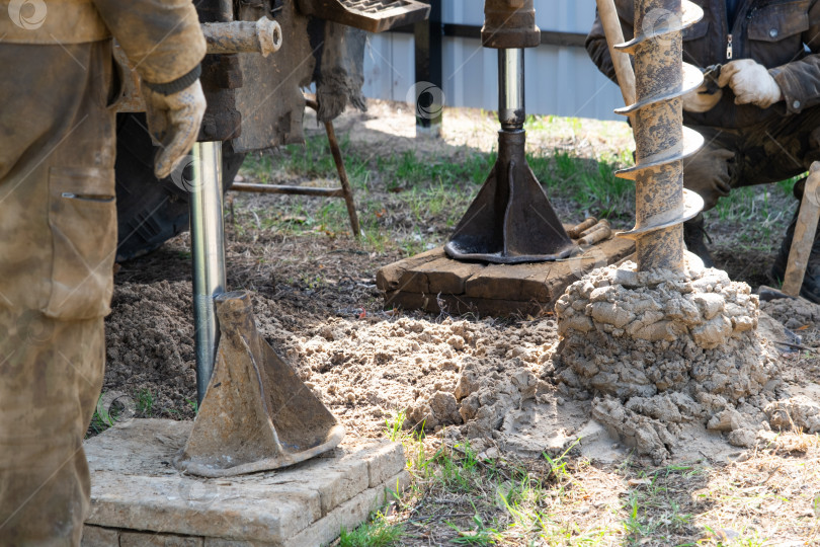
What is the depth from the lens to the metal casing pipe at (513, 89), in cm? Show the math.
Edges: (511, 48), (512, 130)
Physical size across the view: about 32.4 cm
Size in the image = sqrt((512 - 511)^2 + (130 - 48)^2) = 82 px
Focal length: about 1790 px
Depth = focal length * physical size / size in the image = 1790 * 32.4 / 82 = 707.3 cm
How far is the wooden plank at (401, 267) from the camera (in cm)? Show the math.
Edges: (375, 278), (445, 255)
Physical size across the view: about 28.5 cm
Size in the image = sqrt((445 - 375)^2 + (278 - 255)^2) = 74 px
Depth = focal length * physical size / size in the image = 1790 * 28.5 / 74 = 689.4 cm
